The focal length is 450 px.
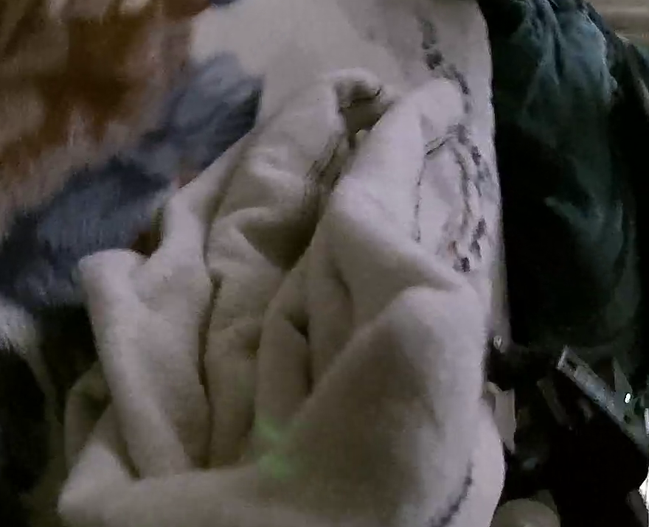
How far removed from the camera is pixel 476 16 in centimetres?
38.2

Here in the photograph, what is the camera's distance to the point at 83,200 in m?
0.101

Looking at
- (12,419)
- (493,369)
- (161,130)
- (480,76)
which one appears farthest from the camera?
(480,76)

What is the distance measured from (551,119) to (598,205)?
9.8cm

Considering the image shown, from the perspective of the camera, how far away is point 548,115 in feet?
1.338

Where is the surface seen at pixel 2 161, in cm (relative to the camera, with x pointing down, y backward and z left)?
(-2.7, -8.2, 7.1)

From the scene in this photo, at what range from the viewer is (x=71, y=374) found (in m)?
0.098

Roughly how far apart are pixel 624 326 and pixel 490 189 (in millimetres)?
226

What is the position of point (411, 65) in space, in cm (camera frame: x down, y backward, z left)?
(-12.3, -25.7, -5.4)

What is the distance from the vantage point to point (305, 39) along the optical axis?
0.172 metres

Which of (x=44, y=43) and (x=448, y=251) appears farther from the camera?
(x=448, y=251)

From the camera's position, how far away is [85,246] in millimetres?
102

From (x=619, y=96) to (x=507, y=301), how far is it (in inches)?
10.95

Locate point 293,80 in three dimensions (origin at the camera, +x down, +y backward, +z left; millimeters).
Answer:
(-72, -168, 12)

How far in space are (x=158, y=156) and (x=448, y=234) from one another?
0.710 feet

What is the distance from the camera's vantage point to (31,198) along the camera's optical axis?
8.9cm

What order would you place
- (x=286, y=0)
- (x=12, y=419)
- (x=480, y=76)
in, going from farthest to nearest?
(x=480, y=76) > (x=286, y=0) > (x=12, y=419)

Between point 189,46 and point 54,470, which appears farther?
point 189,46

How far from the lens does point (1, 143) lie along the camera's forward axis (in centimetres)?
8.1

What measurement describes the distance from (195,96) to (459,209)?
0.229m

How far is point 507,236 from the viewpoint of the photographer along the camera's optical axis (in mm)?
430

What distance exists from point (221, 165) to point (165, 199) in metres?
0.020

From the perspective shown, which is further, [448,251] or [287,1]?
[448,251]
